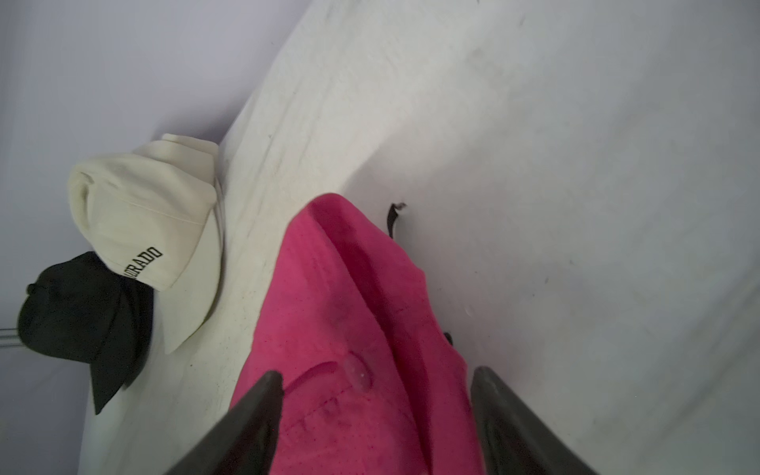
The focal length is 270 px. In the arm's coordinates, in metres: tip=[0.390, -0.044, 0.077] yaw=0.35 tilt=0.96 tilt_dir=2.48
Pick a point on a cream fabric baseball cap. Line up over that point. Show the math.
Cream fabric baseball cap: pixel (143, 200)
Spot straight below the gripper: (394, 379)
Offset right in the picture ≈ -0.302 m
Offset up in the picture ≈ 0.136 m
Picture right, in the arm's axes = (cos(yaw), sin(yaw)) = (cos(0.35), sin(0.35)) = (0.939, 0.343)
Picture up, in the arm's axes = (-sin(yaw), cos(yaw)) = (-0.343, 0.939)
Move = offset right * picture right + offset up * picture up = -0.302 * (0.939, 0.343) + 0.136 * (-0.343, 0.939) = (-0.330, 0.024) m
New position = tip + move = (0.390, -0.044) + (-0.330, 0.024) = (0.060, -0.020) m
Length of the move = sqrt((-0.330)^2 + 0.024^2) = 0.331 m
Lined up before the move (within 0.02 m)? 0.331 >= 0.02, so no
